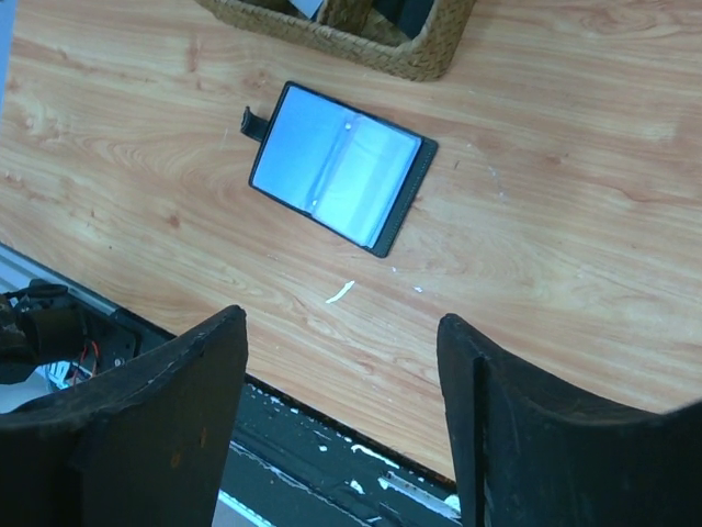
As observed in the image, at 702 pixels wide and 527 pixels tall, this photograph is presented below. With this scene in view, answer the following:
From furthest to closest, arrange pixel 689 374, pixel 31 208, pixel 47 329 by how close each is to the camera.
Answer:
pixel 31 208 → pixel 47 329 → pixel 689 374

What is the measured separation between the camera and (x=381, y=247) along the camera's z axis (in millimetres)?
389

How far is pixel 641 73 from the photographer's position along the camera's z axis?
0.309 meters

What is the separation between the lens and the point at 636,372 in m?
0.317

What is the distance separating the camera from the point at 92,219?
0.555 meters

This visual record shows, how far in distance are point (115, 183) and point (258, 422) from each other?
0.311 meters

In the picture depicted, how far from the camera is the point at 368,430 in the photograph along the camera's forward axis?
0.407 metres

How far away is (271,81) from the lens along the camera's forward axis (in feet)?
1.442

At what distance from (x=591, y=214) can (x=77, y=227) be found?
0.553 meters

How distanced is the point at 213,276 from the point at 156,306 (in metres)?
0.088

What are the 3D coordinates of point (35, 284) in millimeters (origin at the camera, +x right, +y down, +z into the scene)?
(-393, 27, 590)

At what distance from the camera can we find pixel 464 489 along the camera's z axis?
0.107 m

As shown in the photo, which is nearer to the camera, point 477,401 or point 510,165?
point 477,401

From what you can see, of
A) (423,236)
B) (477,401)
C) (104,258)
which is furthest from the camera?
(104,258)

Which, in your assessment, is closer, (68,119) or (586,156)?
(586,156)

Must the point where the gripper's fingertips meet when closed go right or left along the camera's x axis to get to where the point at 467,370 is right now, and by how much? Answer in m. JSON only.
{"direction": "right", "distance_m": 0.028}

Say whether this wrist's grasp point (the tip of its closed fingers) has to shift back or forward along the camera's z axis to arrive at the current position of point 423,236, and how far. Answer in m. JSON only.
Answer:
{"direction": "forward", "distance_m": 0.230}

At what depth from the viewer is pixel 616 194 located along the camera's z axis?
318 mm

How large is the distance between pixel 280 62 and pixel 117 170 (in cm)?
23.6

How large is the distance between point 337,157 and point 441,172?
3.58 inches

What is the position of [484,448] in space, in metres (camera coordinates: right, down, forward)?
(0.025, 0.035, 0.089)

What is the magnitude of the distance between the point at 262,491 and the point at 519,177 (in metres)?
0.369

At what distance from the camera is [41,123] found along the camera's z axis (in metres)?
0.592

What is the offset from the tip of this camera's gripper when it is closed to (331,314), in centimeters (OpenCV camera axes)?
(-1.4, 2.8, 27.0)

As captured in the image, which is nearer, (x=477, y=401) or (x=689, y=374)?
(x=477, y=401)

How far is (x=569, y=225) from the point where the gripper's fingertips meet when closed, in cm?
24.7

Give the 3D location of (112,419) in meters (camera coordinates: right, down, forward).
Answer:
(-0.036, 0.023, 0.071)
